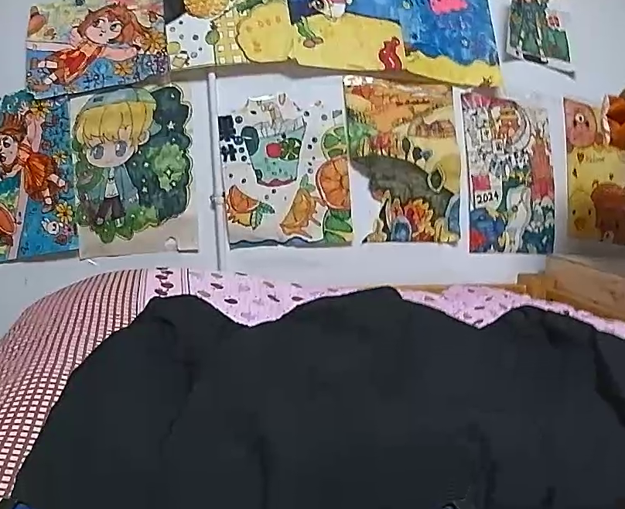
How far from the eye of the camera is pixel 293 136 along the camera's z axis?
0.97m

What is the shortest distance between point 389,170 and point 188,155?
0.42 meters

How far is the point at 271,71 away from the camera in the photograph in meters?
0.95

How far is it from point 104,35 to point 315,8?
17.34 inches

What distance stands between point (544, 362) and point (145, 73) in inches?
34.45

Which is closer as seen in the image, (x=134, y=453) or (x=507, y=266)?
(x=134, y=453)

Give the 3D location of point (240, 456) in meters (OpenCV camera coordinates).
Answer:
(-0.034, 0.098, 0.217)

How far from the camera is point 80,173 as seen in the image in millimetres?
895

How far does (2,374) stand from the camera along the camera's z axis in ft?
1.36

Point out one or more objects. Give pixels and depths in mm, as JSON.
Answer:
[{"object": "large black garment", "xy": [351, 425], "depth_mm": 237}, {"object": "wall", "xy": [320, 84], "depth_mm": 970}]

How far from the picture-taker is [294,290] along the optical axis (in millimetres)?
798

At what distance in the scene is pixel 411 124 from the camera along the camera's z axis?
1.01m

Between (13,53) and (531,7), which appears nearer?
(13,53)

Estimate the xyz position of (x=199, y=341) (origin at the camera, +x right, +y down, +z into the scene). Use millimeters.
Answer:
(-83, 63, 341)

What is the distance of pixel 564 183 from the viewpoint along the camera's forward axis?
1098 mm

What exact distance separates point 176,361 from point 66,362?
0.711 feet

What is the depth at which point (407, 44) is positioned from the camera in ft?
3.24

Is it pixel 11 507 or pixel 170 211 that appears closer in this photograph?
pixel 11 507
